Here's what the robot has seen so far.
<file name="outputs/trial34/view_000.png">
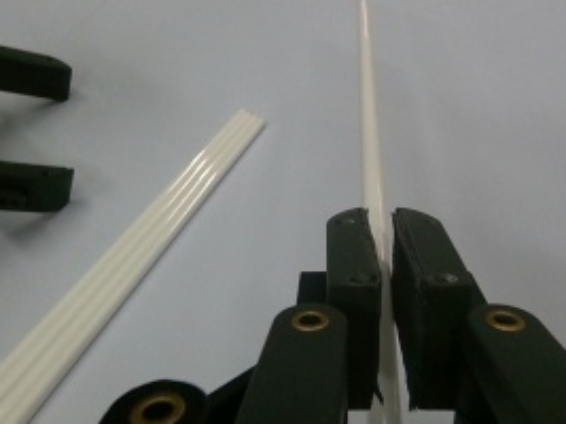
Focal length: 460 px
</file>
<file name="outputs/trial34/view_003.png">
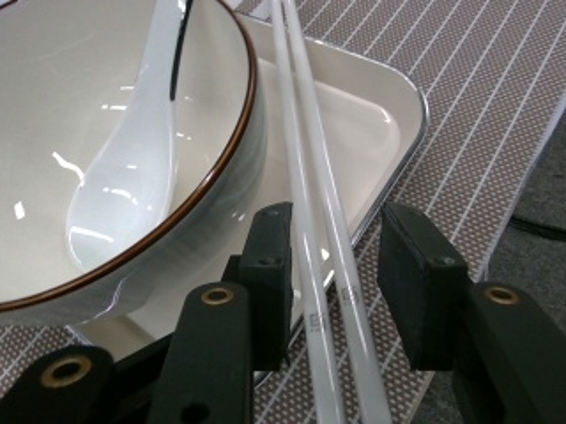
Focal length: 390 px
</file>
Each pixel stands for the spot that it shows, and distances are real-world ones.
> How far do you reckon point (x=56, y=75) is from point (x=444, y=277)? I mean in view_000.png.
Close to 10.4 in.
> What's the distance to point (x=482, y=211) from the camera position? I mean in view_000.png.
About 6.4 in from the camera.
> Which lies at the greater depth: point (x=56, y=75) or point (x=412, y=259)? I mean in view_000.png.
Looks like point (x=56, y=75).
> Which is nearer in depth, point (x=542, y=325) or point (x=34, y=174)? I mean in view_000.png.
Point (x=542, y=325) is nearer.
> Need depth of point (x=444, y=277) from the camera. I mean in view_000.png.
2.8 in, roughly.
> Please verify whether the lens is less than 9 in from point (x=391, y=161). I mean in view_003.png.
yes
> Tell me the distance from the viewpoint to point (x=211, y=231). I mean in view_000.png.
7.8 in or so.
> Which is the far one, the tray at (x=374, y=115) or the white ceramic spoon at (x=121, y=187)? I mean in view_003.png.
The tray is deeper.
